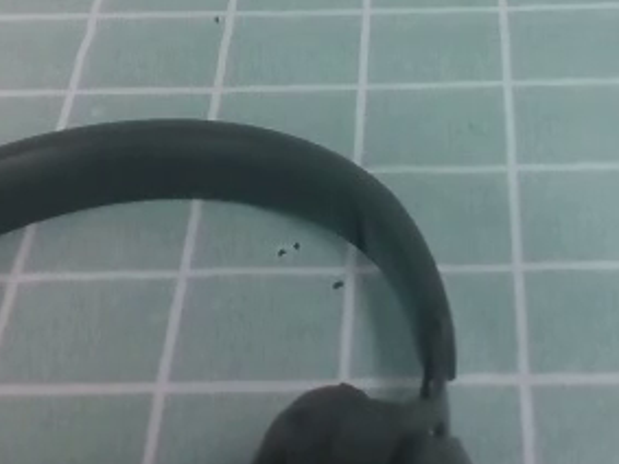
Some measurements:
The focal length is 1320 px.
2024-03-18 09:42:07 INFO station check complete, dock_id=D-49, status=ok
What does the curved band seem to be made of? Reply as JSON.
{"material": "plastic"}
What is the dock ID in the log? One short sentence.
The dock ID is D-49.
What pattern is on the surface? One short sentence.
The surface has a grid of pale lines.
How much is the distance from the headphones at (130,154) to the surface at (591,320) in centimetres?
About 16.2 centimetres
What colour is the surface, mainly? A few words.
Pale bluish green
The headphones at (130,154) — depth in centimetres?
About 44.8 centimetres
